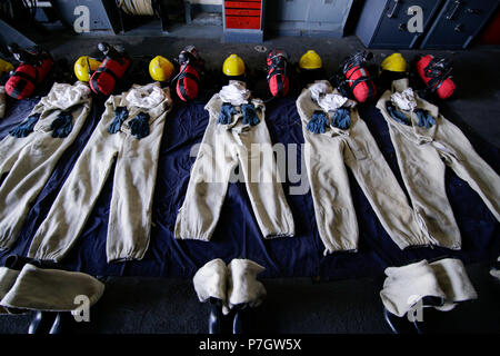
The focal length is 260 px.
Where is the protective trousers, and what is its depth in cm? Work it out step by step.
Position in the image: (126, 178)
Edges: (57, 260), (159, 85)
Size in the image = √((159 - 57)² + (260 - 85)²) = 203 px
Actual size ≈ 102.6 cm
Distance from the camera = focal length × actual size / size in the image = 260 × 102.6 / 203 = 131.4 cm
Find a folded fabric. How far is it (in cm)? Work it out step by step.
Position in the image: (427, 286)
Edges: (380, 292), (469, 280)
Size in the image = √((469 - 380)² + (292 - 280)²) = 90 px
Actual size ≈ 33.8 cm
Distance from the camera = focal length × actual size / size in the image = 260 × 33.8 / 90 = 97.6 cm
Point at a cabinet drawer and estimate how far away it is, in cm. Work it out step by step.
Position in the image: (242, 12)
Edges: (226, 11), (259, 12)
Size in the image = √((259 - 226)² + (12 - 11)²) = 33 px
Actual size ≈ 31.2 cm
Distance from the camera = focal length × actual size / size in the image = 260 × 31.2 / 33 = 245.8 cm
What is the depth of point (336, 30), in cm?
275.6
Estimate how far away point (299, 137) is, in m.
1.606
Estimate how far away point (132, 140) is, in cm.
147.2
